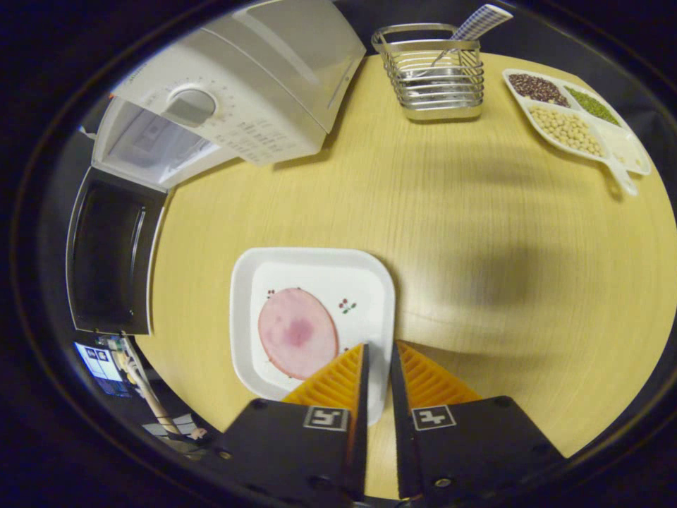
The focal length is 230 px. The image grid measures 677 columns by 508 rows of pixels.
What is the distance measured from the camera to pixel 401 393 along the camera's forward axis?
0.253 feet

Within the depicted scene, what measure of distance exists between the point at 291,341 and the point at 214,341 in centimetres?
13.9

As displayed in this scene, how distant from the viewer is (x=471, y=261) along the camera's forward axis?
0.115 meters

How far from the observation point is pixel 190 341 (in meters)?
0.248

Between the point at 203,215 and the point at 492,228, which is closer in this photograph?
the point at 492,228

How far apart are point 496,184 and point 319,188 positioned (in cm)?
13.2

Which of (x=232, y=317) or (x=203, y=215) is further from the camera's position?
(x=203, y=215)

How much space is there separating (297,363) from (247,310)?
0.218 ft

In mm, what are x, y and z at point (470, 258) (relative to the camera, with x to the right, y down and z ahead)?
(77, 3, 116)

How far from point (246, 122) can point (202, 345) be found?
280mm

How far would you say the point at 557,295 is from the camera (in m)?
0.084

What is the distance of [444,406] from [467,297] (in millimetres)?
77

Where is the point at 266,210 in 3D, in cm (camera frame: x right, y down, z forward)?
(-6.8, -4.6, 19.8)

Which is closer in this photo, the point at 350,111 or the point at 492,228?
the point at 492,228

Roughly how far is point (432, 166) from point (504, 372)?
0.166 m

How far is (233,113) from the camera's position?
104mm

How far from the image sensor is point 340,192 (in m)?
0.164

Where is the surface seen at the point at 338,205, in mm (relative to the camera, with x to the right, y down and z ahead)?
(-1, -41, 163)

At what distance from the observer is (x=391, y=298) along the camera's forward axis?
119 millimetres

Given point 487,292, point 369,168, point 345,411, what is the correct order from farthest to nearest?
point 369,168 → point 487,292 → point 345,411

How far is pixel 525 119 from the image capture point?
0.331 feet

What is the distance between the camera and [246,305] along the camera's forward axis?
17.4cm

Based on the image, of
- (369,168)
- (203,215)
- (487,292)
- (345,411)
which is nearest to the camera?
(345,411)
